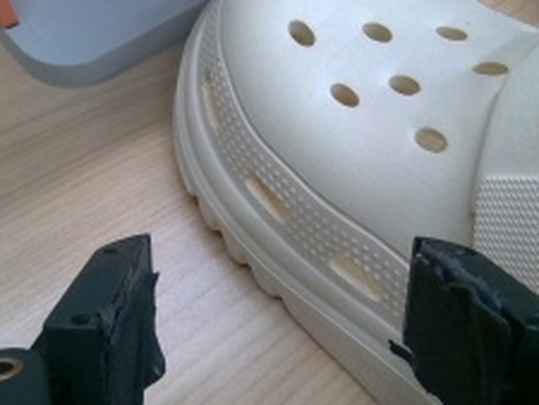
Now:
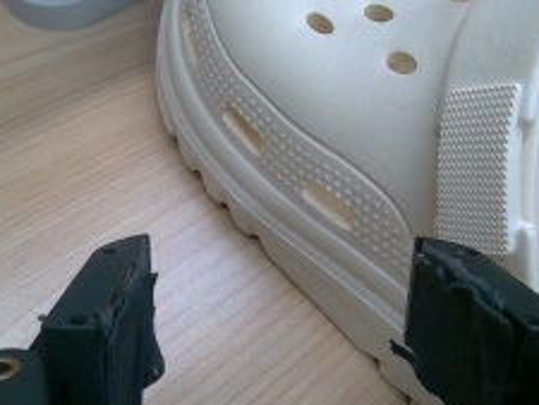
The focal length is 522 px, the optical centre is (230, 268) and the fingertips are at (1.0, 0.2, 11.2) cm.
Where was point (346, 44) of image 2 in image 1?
[372, 118]
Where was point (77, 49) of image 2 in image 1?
[94, 105]
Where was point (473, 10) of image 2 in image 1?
[506, 90]
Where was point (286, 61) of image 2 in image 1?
[311, 134]
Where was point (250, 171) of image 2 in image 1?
[272, 235]
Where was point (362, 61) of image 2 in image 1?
[390, 136]
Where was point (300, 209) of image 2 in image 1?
[326, 278]
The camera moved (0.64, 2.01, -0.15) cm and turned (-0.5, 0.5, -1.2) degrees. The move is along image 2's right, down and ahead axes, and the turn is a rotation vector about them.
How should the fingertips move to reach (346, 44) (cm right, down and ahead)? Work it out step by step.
Same point in image 1: (372, 118)
Lens distortion: small
Without the rotation = (372, 118) rotated by (0.5, -0.5, 1.2) degrees = (371, 116)
Shift in y = 116 - 44 = 72 px
Pixels from centre = 116 - 268 = -152 px
Depth = (focal length × move down - pixels from centre × move ahead) / shift = (522 × 2.01 - (-152) × (-0.15)) / 72 = (1049.22 - 22.8) / 72 = 1026.42 / 72 = 14.3 cm
Right of the camera = (x - centre x) × depth / focal length = (346 - 230) × 14.3 / 522 = 3.2 cm
Down from the camera = (y - centre y) × depth / focal length = (44 - 268) × 14.3 / 522 = -6.1 cm
From the fingertips = (right, down, depth) - fingertips = (3.2, -6.1, 14.3) - (1.0, 0.2, 11.2) = (2.2, -6.3, 3.1) cm
If I closed now, would that point be between the fingertips? no
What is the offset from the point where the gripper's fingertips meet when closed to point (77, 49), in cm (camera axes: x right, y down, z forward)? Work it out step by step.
Same point in image 1: (94, 105)
Lens distortion: small
Without the rotation = (94, 105) rotated by (0.5, -0.5, 1.2) degrees = (92, 97)
Shift in y = 97 - 49 = 48 px
Pixels from centre = 97 - 268 = -171 px
Depth = (focal length × move down - pixels from centre × move ahead) / shift = (522 × 2.01 - (-171) × (-0.15)) / 48 = (1049.22 - 25.65) / 48 = 1023.57 / 48 = 21.3 cm
Right of the camera = (x - centre x) × depth / focal length = (77 - 230) × 21.3 / 522 = -6.2 cm
Down from the camera = (y - centre y) × depth / focal length = (49 - 268) × 21.3 / 522 = -8.9 cm
From the fingertips = (right, down, depth) - fingertips = (-6.2, -8.9, 21.3) - (1.0, 0.2, 11.2) = (-7.2, -9.1, 10.1) cm
If I closed now, would that point be between the fingertips? no
